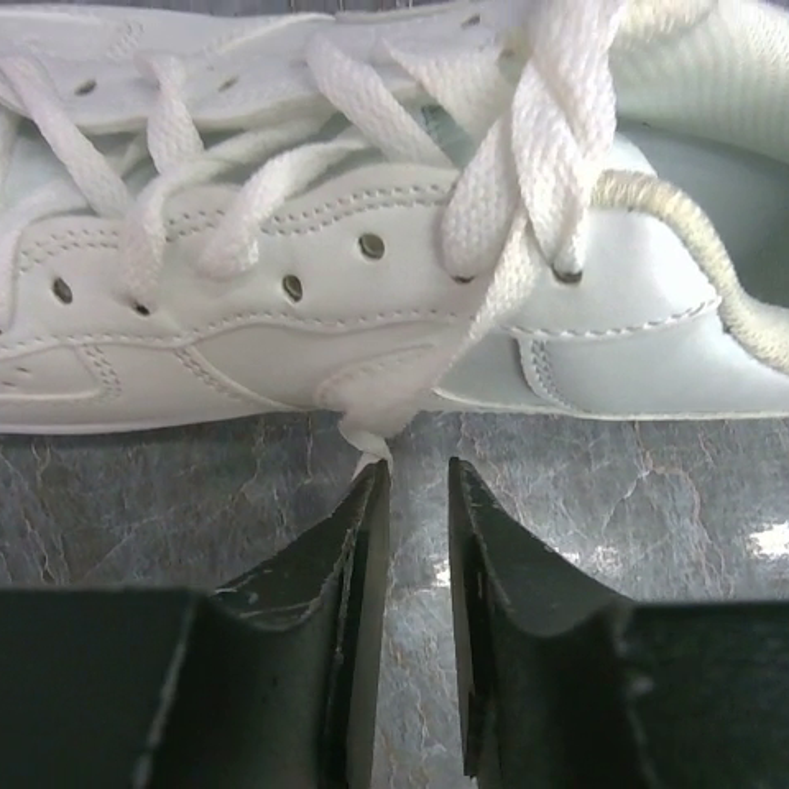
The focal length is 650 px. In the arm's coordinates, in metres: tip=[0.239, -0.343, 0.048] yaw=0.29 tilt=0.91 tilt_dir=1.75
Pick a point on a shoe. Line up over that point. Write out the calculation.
Shoe: pixel (165, 217)
Spot straight below the gripper: (401, 464)
Offset right in the image ~ -0.044 m
Offset up in the image ~ 0.042 m
Image right, in the arm's axes = (cos(yaw), sin(yaw)) = (cos(0.29), sin(0.29)) = (0.958, 0.286)
Image up, in the arm's axes = (-sin(yaw), cos(yaw)) = (-0.286, 0.958)
Move = offset right * image right + offset up * image up = -0.044 * (0.958, 0.286) + 0.042 * (-0.286, 0.958) = (-0.054, 0.028) m
New position = tip + move = (0.239, -0.343) + (-0.054, 0.028) = (0.185, -0.315) m
Length of the move = sqrt((-0.054)**2 + 0.028**2) = 0.061 m
Lined up before the move (within 0.02 m)? 0.061 >= 0.02, so no
